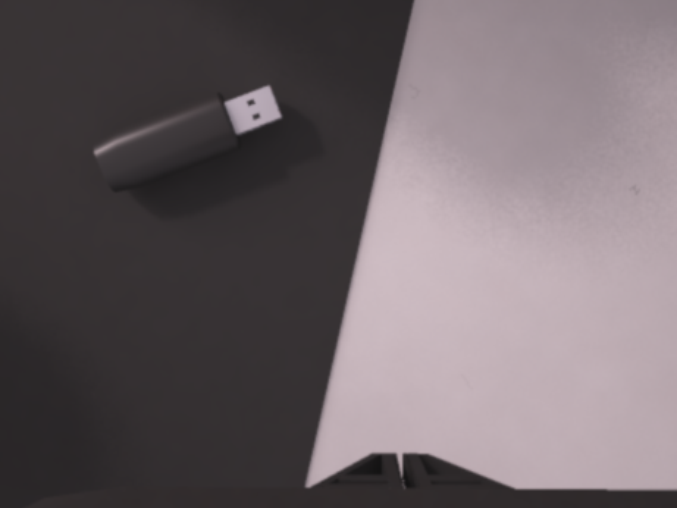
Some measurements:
### Depth of pixel [50, 8] from the viewer?
Around 15.8 cm.

### For the log: distance between pixel [491, 259] and pixel [620, 190]?
Approximately 3.8 cm.

### Range to pixel [99, 452]?
17.3 cm.

### How much distance lies between pixel [191, 339] and pixel [671, 466], point to point?
I'd say 13.6 cm.

### Say whether pixel [620, 190] is located less than 9 cm from the camera that shot this.
No.

### Looking at this photo, what's the depth of pixel [162, 275]?
Maybe 16.8 cm.

